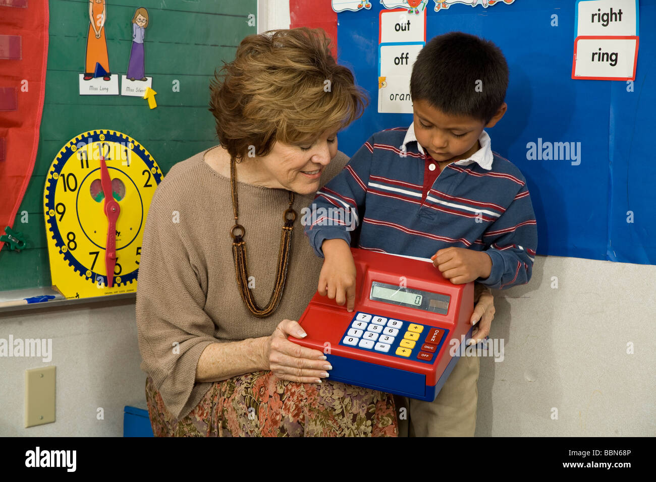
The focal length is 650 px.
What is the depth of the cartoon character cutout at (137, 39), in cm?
150.2
